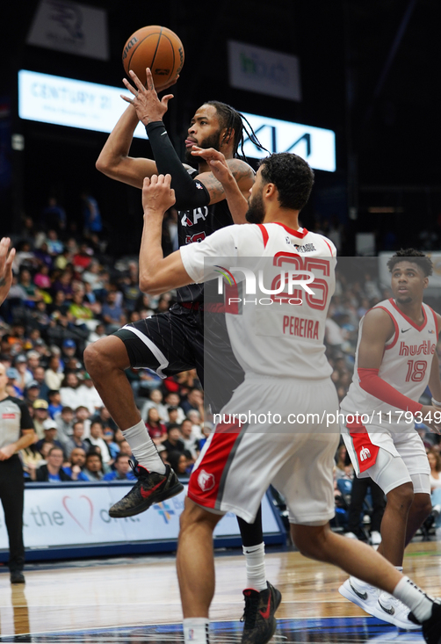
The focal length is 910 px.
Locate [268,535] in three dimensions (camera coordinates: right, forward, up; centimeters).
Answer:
(65, 1218, -289)

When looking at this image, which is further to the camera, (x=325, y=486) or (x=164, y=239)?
(x=164, y=239)

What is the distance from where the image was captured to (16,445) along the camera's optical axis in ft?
29.5

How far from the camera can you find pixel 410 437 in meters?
5.78

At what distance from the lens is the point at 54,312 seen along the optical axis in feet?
52.9

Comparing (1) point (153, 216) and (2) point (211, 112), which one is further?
(2) point (211, 112)

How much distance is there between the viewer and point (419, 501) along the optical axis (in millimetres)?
5781

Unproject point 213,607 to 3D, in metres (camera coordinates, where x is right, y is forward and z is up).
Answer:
(-0.05, 6.48, -2.06)

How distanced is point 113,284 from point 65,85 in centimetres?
534

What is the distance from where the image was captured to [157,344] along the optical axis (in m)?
4.74

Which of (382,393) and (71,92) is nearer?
(382,393)

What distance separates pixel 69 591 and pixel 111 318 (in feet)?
30.5

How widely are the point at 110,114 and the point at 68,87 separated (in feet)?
3.79

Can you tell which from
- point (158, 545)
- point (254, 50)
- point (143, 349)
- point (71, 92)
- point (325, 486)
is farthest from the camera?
point (254, 50)

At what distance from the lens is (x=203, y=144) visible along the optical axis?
493 centimetres

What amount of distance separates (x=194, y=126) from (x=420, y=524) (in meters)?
2.99

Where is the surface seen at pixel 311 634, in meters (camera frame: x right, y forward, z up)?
(0.50, 4.92, -1.71)

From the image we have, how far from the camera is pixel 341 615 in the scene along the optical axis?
5.74 metres

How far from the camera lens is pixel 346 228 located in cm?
2638

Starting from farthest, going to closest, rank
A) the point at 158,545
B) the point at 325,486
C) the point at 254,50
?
the point at 254,50 → the point at 158,545 → the point at 325,486

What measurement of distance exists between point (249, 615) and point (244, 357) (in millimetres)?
1353

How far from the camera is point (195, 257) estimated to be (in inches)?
149

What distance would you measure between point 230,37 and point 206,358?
85.6 ft
